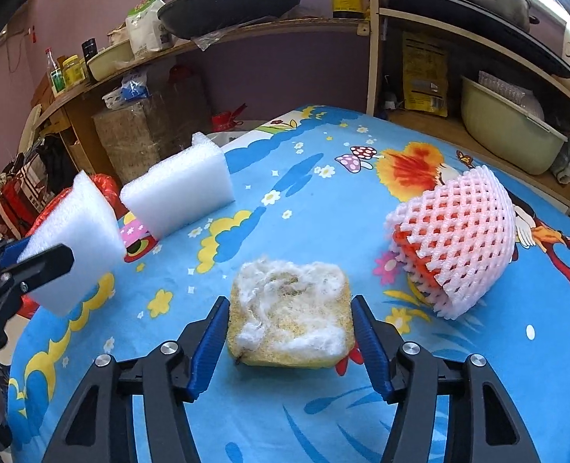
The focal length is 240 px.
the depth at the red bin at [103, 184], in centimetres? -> About 29.8 centimetres.
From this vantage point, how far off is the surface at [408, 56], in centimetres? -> About 35.3 centimetres.
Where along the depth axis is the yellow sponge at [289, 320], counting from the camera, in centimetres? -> About 10.7 centimetres.
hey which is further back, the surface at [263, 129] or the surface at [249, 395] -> The surface at [263, 129].
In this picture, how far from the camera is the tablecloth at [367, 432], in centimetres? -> About 8.5 centimetres.
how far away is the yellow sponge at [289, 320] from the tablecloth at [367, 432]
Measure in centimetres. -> About 7.6 centimetres.
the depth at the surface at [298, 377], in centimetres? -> About 11.1 centimetres.
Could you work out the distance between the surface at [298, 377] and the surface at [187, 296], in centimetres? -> About 9.0 centimetres.
